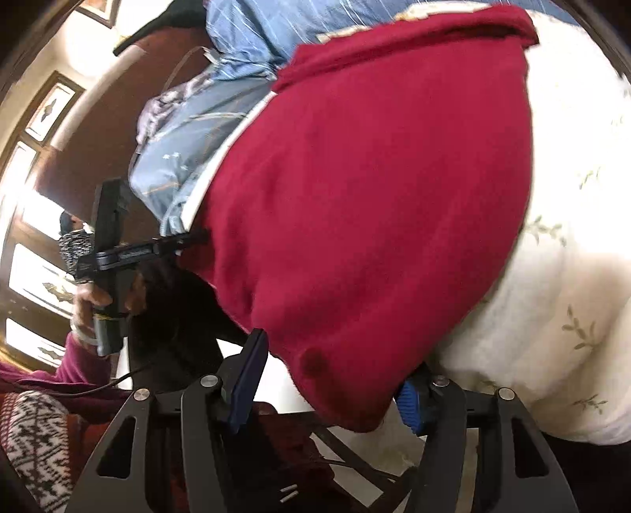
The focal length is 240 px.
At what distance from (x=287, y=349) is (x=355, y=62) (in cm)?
27.2

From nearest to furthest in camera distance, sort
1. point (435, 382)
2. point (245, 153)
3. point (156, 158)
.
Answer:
point (435, 382) → point (245, 153) → point (156, 158)

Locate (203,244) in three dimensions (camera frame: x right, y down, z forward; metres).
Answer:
(-0.127, -0.027, 0.244)

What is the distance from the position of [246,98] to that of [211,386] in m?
0.625

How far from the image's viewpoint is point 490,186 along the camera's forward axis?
0.080 m

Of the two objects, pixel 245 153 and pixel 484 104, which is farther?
pixel 245 153

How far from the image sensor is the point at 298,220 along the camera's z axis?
150 millimetres

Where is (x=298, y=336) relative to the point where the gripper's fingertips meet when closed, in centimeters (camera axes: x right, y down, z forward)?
(-1.3, 0.2, 0.7)

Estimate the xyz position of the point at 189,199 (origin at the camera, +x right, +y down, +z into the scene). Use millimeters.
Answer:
(-203, -109, 331)

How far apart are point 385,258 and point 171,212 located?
1.346ft

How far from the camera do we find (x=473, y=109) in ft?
0.299

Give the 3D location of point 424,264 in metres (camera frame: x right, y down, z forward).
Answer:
(0.045, -0.002, 0.096)

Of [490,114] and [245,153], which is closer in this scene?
[490,114]

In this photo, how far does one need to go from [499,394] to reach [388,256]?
0.255ft

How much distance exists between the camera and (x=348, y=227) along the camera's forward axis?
0.126 metres

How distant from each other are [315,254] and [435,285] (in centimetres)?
6.9

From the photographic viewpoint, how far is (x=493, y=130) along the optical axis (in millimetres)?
81

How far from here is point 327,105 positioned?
0.168m

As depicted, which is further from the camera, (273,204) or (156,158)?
(156,158)

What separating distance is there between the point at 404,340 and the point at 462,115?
122 mm

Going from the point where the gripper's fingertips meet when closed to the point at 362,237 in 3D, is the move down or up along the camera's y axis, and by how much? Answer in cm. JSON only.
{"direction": "up", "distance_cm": 5.2}

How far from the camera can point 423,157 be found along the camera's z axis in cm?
10.5

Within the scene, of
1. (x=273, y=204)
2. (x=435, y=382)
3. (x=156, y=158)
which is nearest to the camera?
(x=435, y=382)

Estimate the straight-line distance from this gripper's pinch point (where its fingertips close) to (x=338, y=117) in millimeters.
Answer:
151

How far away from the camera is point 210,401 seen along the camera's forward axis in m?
0.070

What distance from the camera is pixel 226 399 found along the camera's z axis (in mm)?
72

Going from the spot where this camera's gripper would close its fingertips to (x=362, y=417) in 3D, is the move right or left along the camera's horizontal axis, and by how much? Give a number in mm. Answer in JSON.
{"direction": "right", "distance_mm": 20}
